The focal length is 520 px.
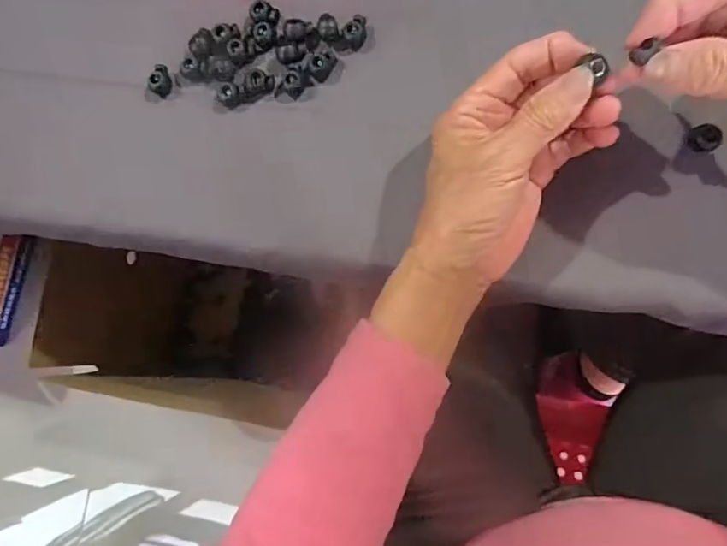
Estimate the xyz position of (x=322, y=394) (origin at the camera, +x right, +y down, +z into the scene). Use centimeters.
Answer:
(-2.3, 6.7, 28.3)

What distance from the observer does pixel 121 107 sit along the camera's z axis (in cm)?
47.6

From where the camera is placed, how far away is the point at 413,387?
28.0 centimetres

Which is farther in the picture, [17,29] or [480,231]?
[17,29]

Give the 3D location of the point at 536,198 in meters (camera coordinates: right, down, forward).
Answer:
(0.097, -0.042, 0.290)

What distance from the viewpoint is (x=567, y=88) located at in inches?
9.58

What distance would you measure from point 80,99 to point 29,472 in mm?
2294

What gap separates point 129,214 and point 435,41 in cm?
31.2

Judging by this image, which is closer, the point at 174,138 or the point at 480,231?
the point at 480,231

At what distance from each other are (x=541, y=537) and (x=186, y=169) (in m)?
0.459

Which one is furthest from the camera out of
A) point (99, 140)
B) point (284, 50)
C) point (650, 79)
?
point (99, 140)

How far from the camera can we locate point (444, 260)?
26.0 centimetres

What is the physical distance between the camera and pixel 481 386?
418 mm

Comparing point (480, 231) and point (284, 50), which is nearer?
point (480, 231)

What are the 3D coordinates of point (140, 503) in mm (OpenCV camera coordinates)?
(-886, 916, 2054)

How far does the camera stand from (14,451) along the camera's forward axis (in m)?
2.076

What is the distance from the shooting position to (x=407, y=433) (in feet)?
0.929

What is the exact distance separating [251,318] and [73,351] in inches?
11.24

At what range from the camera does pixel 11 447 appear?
2107 millimetres

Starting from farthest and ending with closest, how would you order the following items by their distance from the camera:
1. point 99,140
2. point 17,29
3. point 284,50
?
point 99,140 → point 17,29 → point 284,50

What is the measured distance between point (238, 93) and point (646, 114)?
0.250 m

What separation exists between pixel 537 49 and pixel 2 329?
1.006 metres

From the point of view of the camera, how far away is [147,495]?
6.822 ft
